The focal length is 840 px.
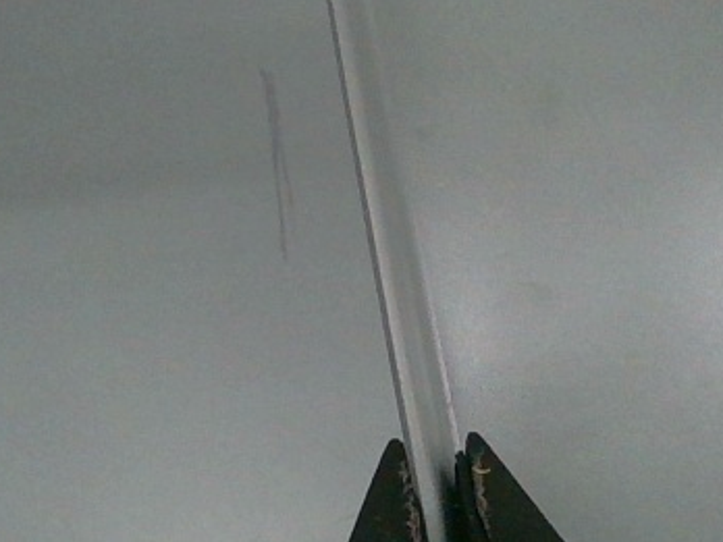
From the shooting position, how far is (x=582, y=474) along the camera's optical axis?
104mm

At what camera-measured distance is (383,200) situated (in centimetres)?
10.9

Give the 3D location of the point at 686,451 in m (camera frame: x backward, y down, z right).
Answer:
(-0.107, 0.023, 0.042)

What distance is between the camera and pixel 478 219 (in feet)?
0.381

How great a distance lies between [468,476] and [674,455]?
36 mm

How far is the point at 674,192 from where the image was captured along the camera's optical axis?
12.3 centimetres

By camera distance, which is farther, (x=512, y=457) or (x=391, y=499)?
(x=512, y=457)

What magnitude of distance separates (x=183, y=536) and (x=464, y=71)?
32.04 inches

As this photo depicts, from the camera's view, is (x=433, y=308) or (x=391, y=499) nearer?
(x=391, y=499)

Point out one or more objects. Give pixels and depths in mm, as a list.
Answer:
- tray (672,181): 123 mm

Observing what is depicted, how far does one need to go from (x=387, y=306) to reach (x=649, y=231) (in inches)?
1.61

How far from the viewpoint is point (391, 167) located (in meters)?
0.116

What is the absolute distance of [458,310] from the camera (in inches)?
4.34

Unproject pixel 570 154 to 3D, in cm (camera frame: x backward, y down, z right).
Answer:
(-12.3, -1.7, 3.0)

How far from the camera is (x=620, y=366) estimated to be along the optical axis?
0.110m

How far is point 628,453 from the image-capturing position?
0.106 m
